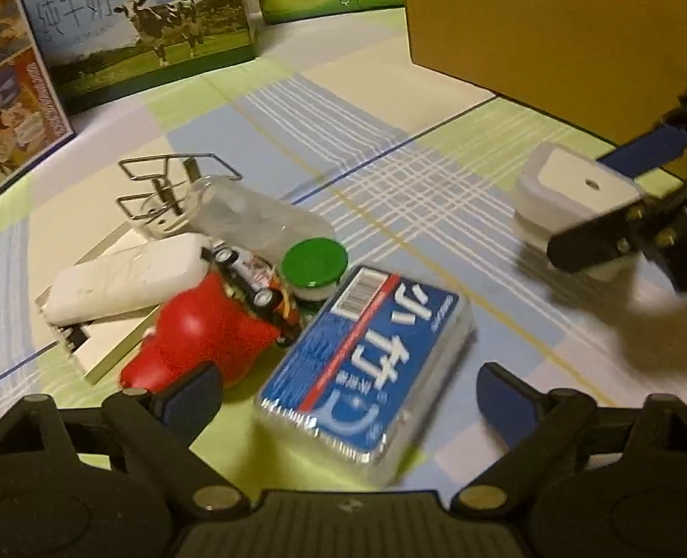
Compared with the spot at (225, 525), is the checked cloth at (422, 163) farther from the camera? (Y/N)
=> Y.
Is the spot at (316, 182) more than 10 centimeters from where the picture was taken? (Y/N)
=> Y.
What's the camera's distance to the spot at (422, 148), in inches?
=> The depth is 11.9 inches.
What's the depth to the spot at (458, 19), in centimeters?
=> I'd estimate 31.9 centimeters.
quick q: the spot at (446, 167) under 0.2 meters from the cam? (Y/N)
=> N.
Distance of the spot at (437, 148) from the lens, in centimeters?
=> About 30.0 centimeters from the camera.
